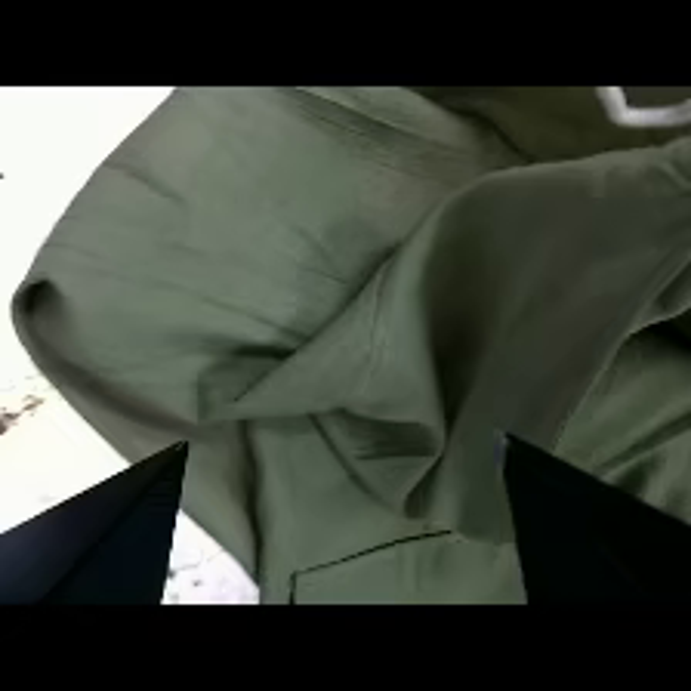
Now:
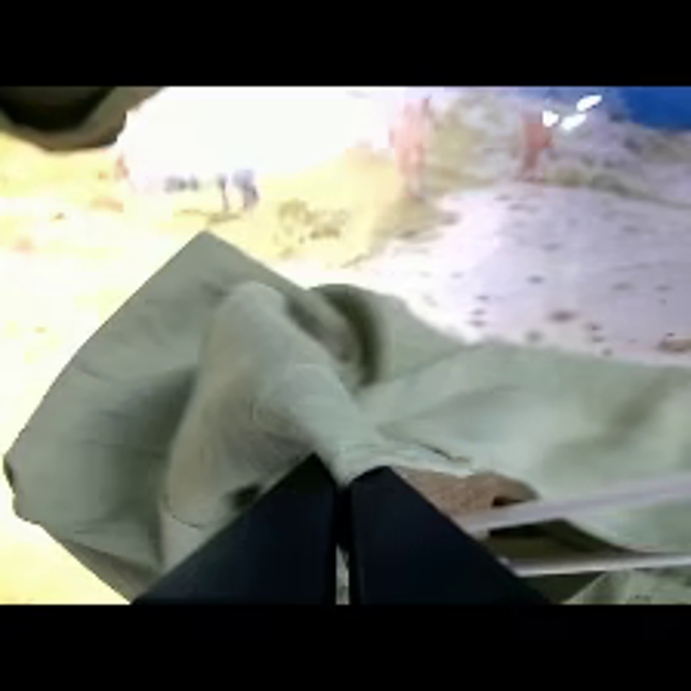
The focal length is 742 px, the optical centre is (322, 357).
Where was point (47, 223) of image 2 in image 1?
out of view
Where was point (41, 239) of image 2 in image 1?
out of view
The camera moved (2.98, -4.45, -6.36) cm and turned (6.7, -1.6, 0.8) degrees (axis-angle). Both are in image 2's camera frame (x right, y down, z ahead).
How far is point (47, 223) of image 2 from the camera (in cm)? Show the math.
Same point in image 1: out of view, so can't triangulate
Depth ≈ 34.4 cm
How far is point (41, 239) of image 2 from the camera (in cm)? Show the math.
Same point in image 1: out of view, so can't triangulate
Depth ≈ 34.2 cm
